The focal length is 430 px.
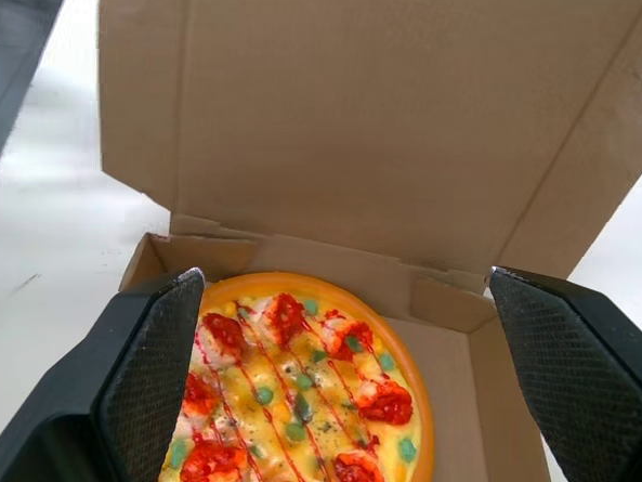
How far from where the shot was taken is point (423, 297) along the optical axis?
0.280m

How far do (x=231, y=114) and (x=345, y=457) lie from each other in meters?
0.183

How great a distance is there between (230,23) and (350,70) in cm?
5.5

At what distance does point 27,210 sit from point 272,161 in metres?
0.196

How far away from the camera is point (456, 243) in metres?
0.252

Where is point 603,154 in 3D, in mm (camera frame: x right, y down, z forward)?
(136, -42, 203)

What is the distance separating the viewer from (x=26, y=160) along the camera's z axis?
321 mm

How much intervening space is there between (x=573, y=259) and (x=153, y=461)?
0.246m

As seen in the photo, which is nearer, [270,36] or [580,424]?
[580,424]

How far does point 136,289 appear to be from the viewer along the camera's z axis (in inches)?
3.12

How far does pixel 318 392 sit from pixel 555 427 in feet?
0.565

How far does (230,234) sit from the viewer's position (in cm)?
26.1

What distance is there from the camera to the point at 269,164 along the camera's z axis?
0.226 m

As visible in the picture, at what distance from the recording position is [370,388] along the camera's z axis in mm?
240

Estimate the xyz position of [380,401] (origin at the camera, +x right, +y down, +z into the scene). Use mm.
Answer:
(33, 90, 236)

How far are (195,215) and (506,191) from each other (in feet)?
0.581

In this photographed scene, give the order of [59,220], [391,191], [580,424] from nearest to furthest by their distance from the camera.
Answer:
1. [580,424]
2. [391,191]
3. [59,220]

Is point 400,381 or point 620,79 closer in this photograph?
point 620,79

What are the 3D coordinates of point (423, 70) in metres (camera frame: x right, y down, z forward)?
(0.046, -0.076, 0.189)

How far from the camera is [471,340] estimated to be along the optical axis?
28.9 centimetres

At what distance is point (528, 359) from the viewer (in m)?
0.086

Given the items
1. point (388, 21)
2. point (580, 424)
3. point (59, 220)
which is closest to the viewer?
point (580, 424)
